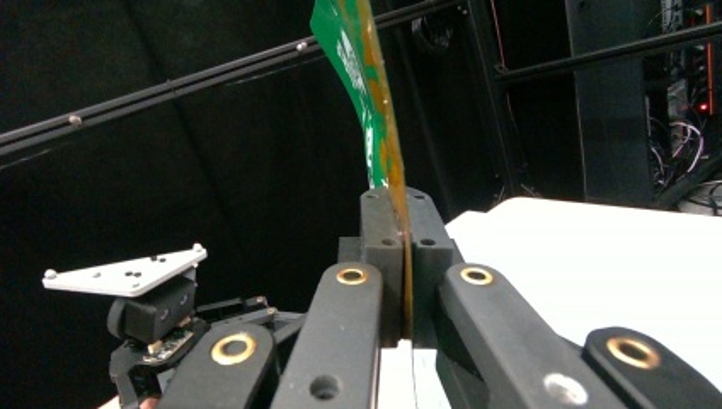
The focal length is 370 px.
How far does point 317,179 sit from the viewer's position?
1.132 meters

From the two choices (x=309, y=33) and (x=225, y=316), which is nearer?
(x=225, y=316)

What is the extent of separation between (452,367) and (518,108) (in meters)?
1.467

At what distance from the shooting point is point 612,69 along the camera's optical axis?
1.196m

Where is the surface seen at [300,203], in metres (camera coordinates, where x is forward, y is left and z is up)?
(1.116, 0.179, 0.002)

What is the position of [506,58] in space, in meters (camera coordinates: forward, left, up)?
(1.313, -0.521, 0.518)

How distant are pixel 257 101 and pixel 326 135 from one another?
222mm

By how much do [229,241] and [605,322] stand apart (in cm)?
91.3

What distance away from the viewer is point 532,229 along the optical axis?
19.99 inches

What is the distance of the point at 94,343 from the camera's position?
889 mm

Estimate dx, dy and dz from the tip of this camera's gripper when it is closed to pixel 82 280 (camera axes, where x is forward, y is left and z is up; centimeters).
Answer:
(12.9, 19.2, -4.4)

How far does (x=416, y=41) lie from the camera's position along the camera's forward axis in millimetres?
1276

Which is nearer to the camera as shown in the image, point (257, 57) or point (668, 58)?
point (257, 57)

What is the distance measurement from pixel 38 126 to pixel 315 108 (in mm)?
642

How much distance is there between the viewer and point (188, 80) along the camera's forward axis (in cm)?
87.9

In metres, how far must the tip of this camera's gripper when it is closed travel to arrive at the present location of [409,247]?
0.033

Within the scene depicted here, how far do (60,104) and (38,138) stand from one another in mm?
89

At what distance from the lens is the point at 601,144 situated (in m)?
1.272

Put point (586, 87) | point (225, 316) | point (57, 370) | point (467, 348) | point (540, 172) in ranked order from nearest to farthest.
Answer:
point (467, 348) < point (225, 316) < point (57, 370) < point (586, 87) < point (540, 172)

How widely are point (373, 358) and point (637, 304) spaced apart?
36.1 centimetres

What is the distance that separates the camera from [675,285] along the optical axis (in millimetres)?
317

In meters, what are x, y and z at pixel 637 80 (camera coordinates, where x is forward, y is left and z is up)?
(1.235, -0.934, 0.415)

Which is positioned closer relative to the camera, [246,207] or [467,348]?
[467,348]

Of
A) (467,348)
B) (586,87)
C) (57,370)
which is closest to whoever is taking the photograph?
(467,348)

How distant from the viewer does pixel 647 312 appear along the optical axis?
30.3cm

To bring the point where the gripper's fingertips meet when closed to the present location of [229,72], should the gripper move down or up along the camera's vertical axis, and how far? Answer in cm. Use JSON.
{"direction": "up", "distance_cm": 33.5}

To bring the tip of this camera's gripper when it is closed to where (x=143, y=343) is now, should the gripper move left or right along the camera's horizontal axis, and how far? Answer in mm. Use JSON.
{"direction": "left", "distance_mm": 152}
